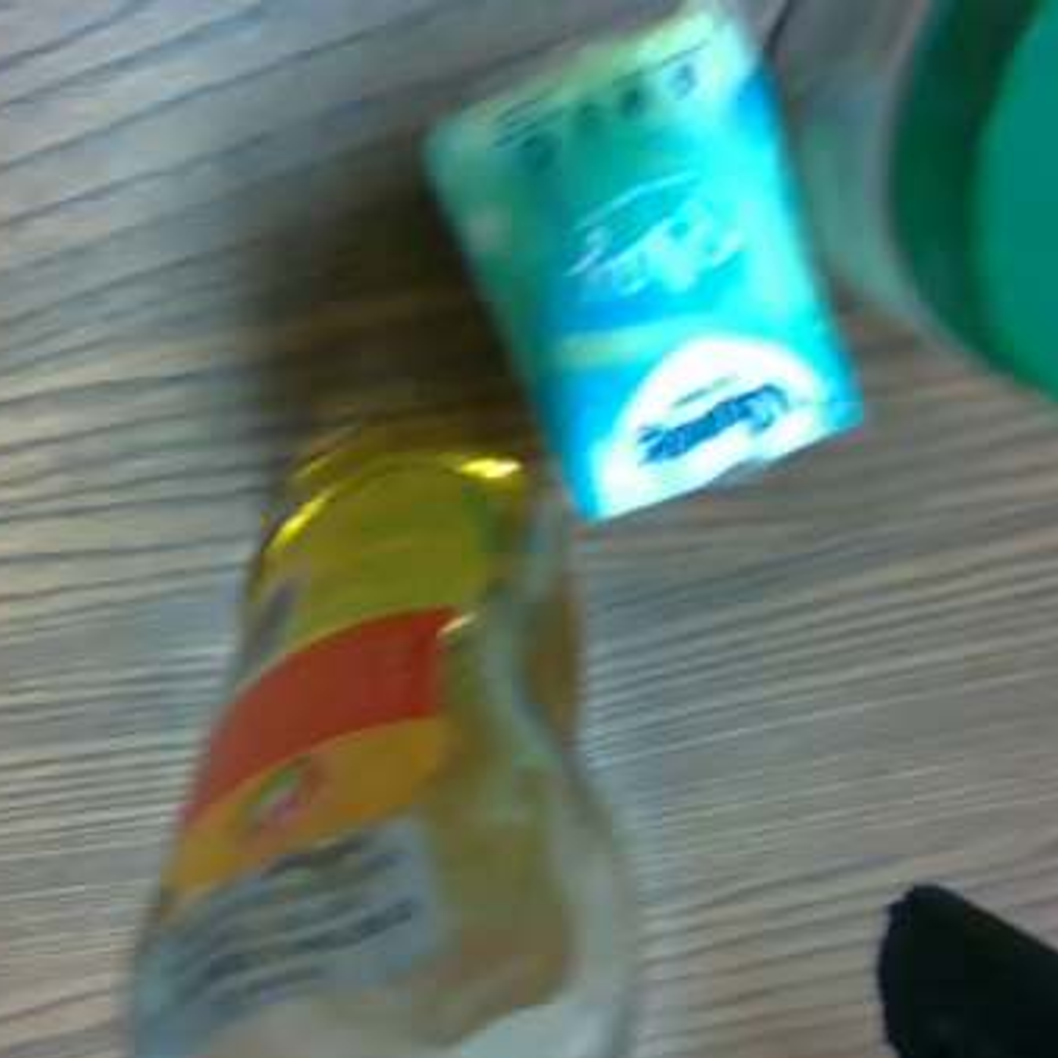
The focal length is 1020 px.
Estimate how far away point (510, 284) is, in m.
0.169
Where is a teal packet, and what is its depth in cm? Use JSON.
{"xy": [610, 174], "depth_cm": 15.7}
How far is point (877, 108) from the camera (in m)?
0.125
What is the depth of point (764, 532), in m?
0.213
